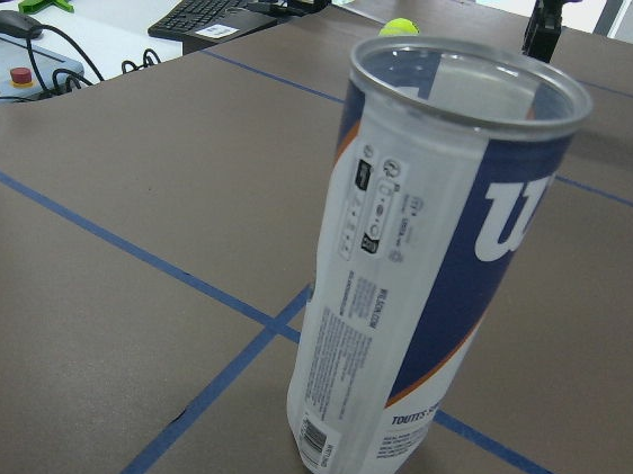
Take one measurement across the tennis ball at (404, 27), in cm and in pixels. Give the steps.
Real size ≈ 5.0 cm
Edges: (383, 27), (417, 27)
Size in pixels = 417 − 383 = 34 px
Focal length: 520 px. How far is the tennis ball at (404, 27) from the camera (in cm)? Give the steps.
Distance = focal length × real size ÷ size in pixels = 520 × 5.0 ÷ 34 = 76.5 cm
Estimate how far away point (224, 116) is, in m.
0.615
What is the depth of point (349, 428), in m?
0.239
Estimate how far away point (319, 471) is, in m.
0.270
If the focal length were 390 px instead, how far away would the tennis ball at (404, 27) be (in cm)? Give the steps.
Distance = focal length × real size ÷ size in pixels = 390 × 5.0 ÷ 34 = 57.4 cm
